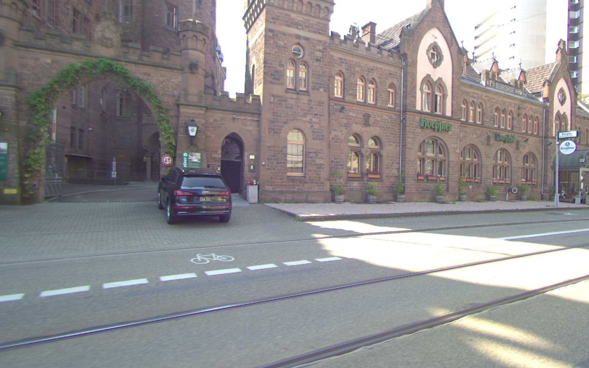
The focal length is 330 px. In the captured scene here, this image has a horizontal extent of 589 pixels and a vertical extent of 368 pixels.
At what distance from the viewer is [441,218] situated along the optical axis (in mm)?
13802

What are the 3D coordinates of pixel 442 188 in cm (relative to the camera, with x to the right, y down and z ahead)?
(973, 32, 2147)

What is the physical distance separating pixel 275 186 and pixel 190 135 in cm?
431

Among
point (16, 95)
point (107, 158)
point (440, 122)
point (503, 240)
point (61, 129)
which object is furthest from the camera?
point (107, 158)

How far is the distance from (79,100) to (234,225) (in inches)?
834

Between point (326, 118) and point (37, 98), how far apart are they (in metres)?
11.8

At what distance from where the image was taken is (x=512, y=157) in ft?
85.1

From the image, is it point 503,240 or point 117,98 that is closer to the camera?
point 503,240

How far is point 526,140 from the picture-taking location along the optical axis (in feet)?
88.6

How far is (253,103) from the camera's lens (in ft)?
51.8

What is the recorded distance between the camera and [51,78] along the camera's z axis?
12.8m

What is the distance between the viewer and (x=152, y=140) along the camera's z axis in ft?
87.1

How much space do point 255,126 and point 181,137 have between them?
3344 millimetres

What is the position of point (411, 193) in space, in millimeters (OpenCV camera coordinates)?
(7067, 583, 19830)

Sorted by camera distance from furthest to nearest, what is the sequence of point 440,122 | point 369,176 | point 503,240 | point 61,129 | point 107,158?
point 107,158 → point 61,129 → point 440,122 → point 369,176 → point 503,240

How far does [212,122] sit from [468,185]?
1817 centimetres

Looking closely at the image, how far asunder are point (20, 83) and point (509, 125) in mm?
30152

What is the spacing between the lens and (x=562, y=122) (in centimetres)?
2948

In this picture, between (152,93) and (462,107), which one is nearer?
(152,93)

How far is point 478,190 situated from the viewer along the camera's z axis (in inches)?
937

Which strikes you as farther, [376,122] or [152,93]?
[376,122]

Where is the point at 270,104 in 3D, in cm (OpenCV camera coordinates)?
(-110, -358, 1569)

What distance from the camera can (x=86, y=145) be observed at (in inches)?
991
